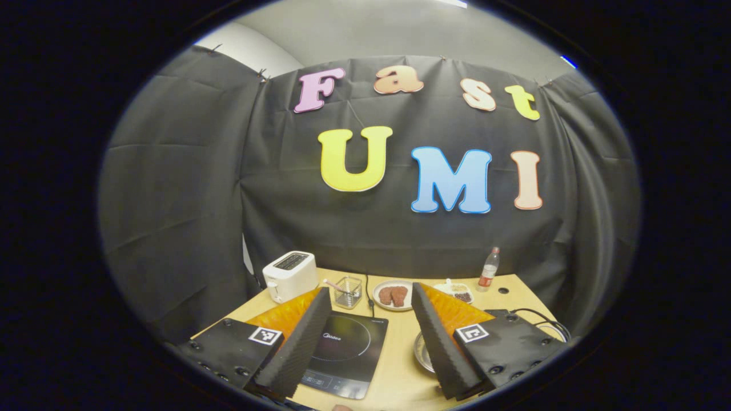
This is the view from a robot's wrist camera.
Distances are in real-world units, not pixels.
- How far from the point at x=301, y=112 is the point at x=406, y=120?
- ~552 millimeters
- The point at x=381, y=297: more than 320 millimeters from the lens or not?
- yep
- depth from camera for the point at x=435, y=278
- ~795 millimeters
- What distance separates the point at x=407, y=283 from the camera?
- ~745 millimeters
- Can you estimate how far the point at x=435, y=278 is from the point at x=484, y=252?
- ~284 millimeters
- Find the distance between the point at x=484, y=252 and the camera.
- ~712 millimeters
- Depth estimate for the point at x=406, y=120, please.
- ~716 millimeters
